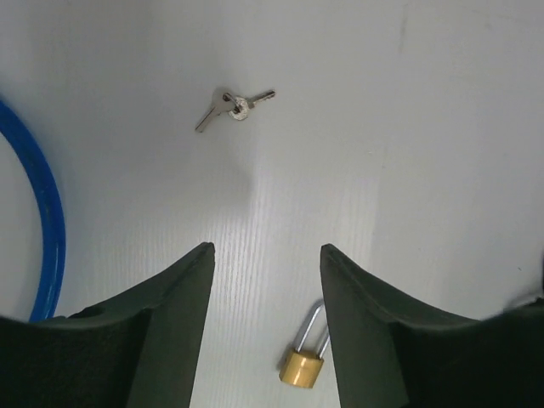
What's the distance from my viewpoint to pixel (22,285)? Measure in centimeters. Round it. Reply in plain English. In camera coordinates, pixel (22,285) has a depth of 21 centimeters.
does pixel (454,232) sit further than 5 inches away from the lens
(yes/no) yes
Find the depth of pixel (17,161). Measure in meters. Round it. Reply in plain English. Pixel (17,161) lies at roughly 0.19 meters from the camera.
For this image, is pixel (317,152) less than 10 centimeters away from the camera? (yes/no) no
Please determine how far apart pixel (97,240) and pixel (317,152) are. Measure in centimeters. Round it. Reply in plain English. Measured in 3D, the distance from pixel (97,240) to pixel (317,152) is 16 centimeters.
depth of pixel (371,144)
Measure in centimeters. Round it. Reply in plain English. Pixel (371,144) lies at roughly 25 centimeters from the camera.
